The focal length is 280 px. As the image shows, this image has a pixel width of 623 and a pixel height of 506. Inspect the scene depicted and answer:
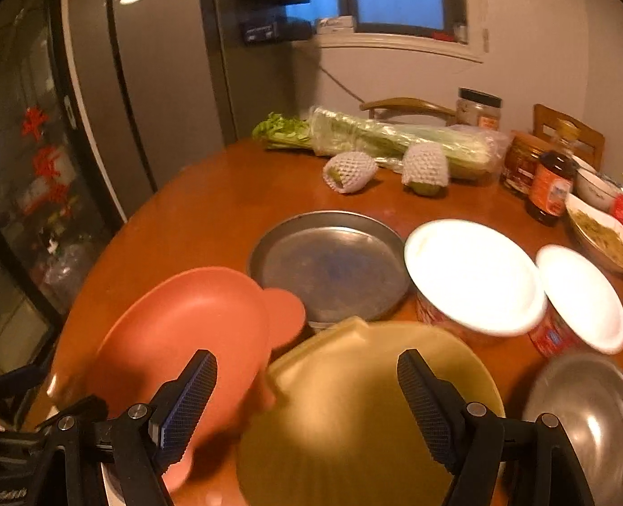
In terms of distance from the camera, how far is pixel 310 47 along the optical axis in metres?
1.111

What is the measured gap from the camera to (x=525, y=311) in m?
0.136

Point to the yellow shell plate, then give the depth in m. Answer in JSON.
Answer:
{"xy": [360, 421], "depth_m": 0.140}

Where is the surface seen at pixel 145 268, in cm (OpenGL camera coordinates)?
(-18.4, -1.4, -26.9)

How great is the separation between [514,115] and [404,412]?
4.870 feet

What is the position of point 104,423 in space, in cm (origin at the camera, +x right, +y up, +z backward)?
(-7.2, -5.6, -6.2)

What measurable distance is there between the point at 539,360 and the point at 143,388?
1.016 ft

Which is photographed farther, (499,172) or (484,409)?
(499,172)

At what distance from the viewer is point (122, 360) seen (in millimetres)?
167

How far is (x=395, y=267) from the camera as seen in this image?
0.784ft

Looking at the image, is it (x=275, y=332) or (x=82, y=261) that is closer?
(x=275, y=332)

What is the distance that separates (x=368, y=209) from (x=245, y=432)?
0.883ft

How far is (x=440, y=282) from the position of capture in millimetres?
162

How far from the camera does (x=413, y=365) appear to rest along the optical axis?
9.4cm

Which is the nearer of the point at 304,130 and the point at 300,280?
the point at 300,280

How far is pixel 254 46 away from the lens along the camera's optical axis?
33.79 inches

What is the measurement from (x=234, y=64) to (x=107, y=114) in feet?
2.275

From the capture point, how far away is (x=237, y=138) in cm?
93.5
